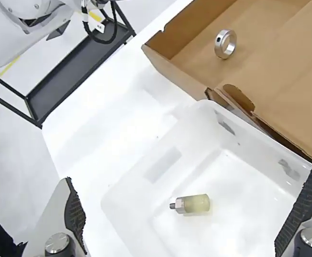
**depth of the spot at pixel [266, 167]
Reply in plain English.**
I'd estimate 28.9cm.

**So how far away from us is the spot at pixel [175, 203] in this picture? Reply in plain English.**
33.7cm or so.

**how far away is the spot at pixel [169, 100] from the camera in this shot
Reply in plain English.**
Around 48.0cm.

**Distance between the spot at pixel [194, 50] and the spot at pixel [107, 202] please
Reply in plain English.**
I'd say 37.7cm.

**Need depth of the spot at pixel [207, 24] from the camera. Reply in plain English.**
It's about 54.2cm away.

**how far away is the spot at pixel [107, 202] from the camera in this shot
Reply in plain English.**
Roughly 29.6cm from the viewpoint.

